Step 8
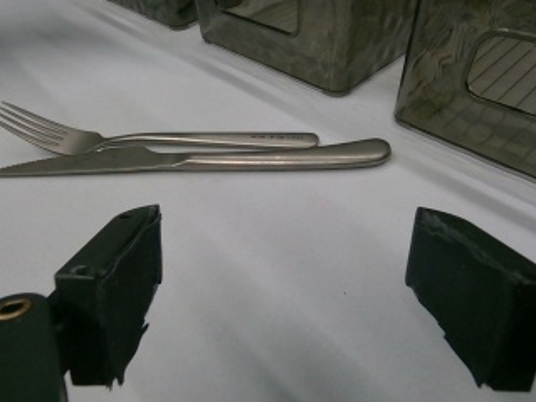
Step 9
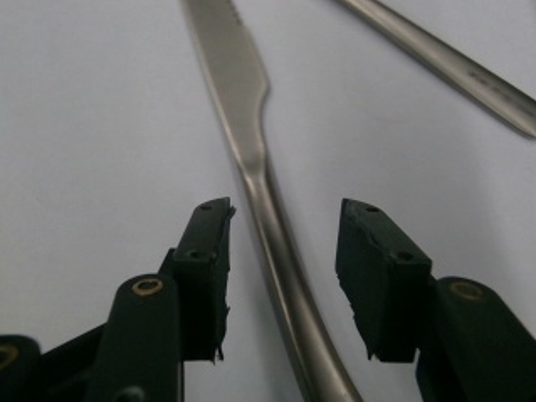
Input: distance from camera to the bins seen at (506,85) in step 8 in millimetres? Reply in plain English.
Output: The distance from the camera to the bins seen at (506,85) in step 8 is 232 mm.
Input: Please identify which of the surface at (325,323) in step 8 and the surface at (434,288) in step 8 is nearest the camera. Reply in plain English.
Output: In the depth comparison of the surface at (325,323) in step 8 and the surface at (434,288) in step 8, the closer one is the surface at (434,288) in step 8.
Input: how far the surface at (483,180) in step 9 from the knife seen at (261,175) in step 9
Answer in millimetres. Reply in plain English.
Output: The distance separating the surface at (483,180) in step 9 and the knife seen at (261,175) in step 9 is roughly 81 mm.
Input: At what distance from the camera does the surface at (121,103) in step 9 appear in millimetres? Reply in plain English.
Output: Looking through the camera, the surface at (121,103) in step 9 is about 132 mm away.
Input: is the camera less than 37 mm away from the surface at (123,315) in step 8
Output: Nope.
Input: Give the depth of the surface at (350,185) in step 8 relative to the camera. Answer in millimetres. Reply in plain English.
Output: The surface at (350,185) in step 8 has a depth from the camera of 182 mm.
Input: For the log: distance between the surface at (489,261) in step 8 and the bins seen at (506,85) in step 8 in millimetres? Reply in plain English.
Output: The distance separating the surface at (489,261) in step 8 and the bins seen at (506,85) in step 8 is roughly 209 mm.
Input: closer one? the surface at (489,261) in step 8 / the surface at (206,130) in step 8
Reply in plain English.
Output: The surface at (489,261) in step 8 and the surface at (206,130) in step 8 differ in depth, and the closer of them is the surface at (489,261) in step 8.
